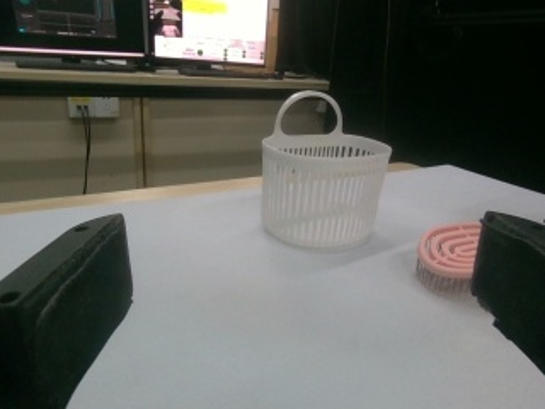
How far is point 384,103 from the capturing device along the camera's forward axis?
1.320 metres

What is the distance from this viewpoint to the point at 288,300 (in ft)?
0.934

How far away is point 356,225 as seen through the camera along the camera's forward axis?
35.9 cm

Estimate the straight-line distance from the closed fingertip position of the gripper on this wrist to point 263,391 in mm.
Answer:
135

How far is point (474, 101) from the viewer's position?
1051 mm

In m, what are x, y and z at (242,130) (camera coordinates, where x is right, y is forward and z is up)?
(-0.135, 1.652, 0.332)

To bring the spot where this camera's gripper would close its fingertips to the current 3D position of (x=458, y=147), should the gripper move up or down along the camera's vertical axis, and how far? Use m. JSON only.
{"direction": "up", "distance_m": 0.175}

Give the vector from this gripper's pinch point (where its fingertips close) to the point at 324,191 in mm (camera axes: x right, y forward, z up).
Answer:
(40, 227, 18)

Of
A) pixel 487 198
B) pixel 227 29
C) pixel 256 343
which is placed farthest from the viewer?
pixel 227 29

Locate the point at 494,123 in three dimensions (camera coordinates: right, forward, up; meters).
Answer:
(0.601, 1.008, 0.219)

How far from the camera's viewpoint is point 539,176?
930mm

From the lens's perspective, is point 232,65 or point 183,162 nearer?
point 183,162

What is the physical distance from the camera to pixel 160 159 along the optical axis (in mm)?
1540

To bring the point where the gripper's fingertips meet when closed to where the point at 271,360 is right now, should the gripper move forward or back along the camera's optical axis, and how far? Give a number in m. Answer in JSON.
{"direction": "forward", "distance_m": 0.114}

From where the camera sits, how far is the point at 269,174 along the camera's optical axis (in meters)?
0.365

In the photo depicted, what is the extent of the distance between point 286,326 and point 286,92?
154.6 cm

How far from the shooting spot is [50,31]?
58.10 inches

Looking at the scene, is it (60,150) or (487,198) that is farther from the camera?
(60,150)

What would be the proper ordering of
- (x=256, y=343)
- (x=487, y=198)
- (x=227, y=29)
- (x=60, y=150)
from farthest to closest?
(x=227, y=29) → (x=60, y=150) → (x=487, y=198) → (x=256, y=343)

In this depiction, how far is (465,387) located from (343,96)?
138.2 centimetres

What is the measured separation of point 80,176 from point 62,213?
1123 millimetres

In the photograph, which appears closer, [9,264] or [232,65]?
[9,264]

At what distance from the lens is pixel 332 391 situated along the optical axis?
0.210 metres

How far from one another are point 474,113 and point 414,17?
0.389 m

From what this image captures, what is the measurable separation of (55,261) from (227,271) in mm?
254

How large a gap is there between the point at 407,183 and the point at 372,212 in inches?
10.24

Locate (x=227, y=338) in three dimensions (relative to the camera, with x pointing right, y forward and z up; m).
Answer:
(-0.030, 0.241, -0.088)
